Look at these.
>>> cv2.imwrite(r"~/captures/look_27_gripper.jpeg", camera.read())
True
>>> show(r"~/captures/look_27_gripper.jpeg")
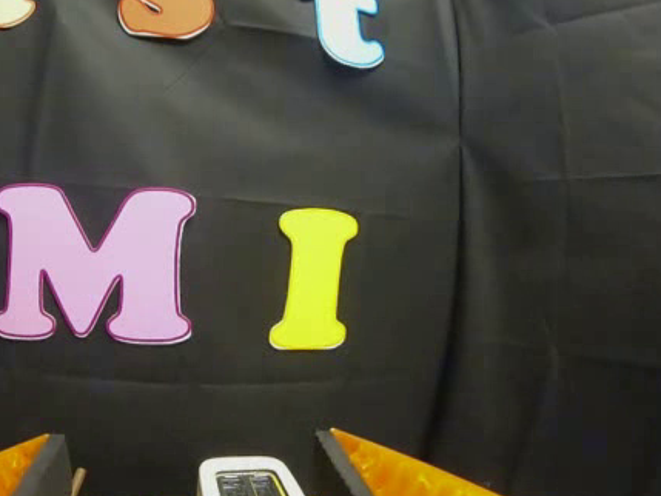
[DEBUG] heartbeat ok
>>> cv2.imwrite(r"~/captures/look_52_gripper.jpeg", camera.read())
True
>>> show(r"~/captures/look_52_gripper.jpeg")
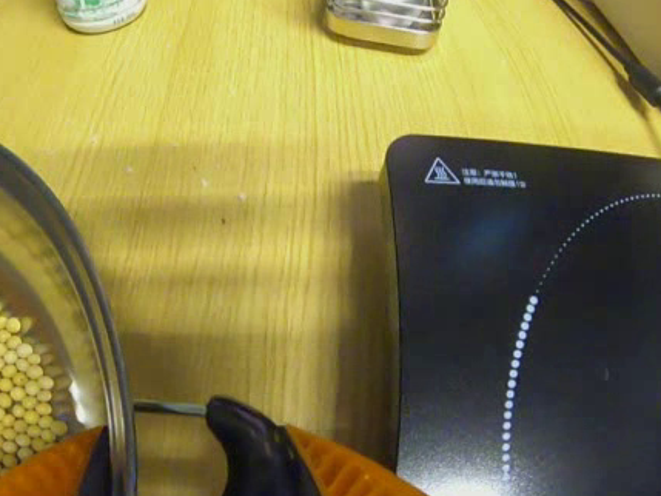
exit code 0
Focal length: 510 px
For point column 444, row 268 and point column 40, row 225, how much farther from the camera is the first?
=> 0.042 m.
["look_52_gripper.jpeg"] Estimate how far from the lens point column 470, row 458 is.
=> 0.142 m.
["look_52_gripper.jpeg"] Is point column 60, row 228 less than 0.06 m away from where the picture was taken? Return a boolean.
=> False
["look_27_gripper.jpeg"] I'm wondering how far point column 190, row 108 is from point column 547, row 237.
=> 0.778 m.
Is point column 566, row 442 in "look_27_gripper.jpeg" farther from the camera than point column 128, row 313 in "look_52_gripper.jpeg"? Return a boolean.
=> True
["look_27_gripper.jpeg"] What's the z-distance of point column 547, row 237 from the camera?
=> 0.961 m.
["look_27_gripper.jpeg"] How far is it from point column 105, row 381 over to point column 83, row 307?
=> 0.163 m.
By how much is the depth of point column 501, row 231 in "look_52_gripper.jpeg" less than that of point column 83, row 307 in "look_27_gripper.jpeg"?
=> 0.614 m.
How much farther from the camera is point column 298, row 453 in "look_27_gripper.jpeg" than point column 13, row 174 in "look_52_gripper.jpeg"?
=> 0.816 m.
